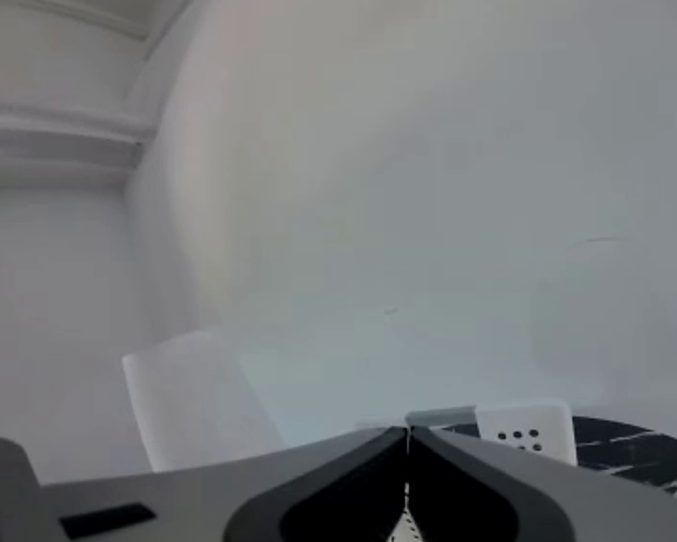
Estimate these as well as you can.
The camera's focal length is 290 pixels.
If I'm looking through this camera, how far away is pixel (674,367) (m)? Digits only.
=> 0.285
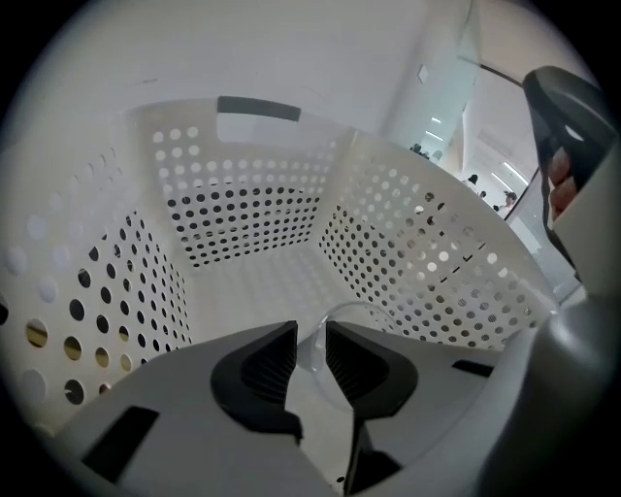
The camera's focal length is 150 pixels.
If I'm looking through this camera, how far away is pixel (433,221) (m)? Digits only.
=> 0.117
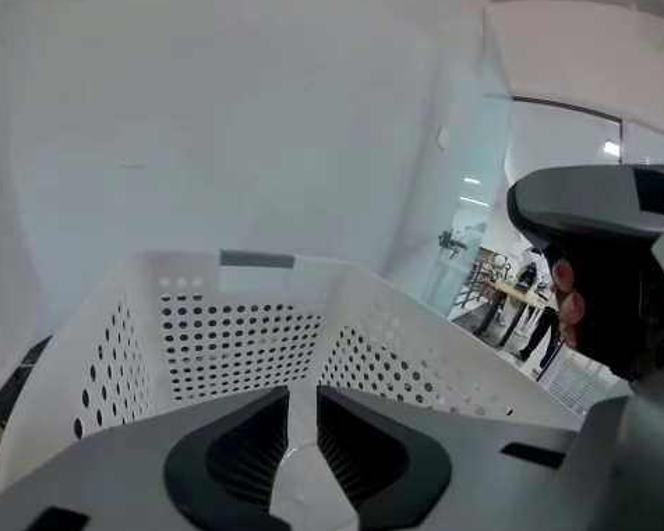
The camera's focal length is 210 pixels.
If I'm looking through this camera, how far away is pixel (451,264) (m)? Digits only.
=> 1.064
